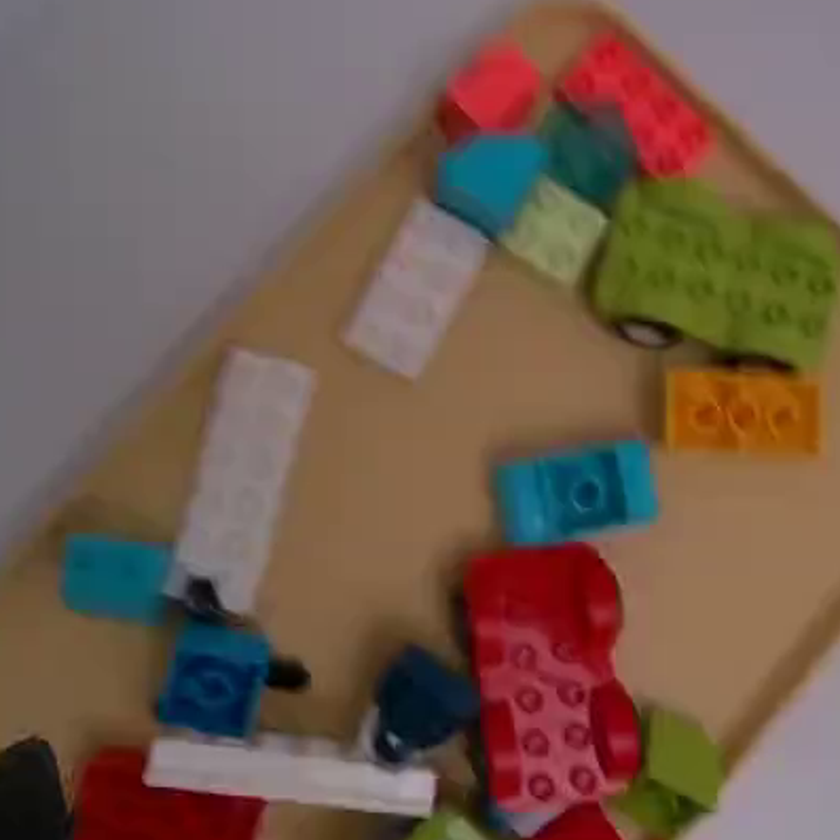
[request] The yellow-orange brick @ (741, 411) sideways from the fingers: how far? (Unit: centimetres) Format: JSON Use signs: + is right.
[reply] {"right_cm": 10.8}
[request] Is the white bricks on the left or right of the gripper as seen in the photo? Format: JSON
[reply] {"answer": "left"}
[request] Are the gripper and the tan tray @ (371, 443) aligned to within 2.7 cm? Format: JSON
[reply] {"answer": false}
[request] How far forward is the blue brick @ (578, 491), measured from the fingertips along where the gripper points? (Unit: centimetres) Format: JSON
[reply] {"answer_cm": 21.3}
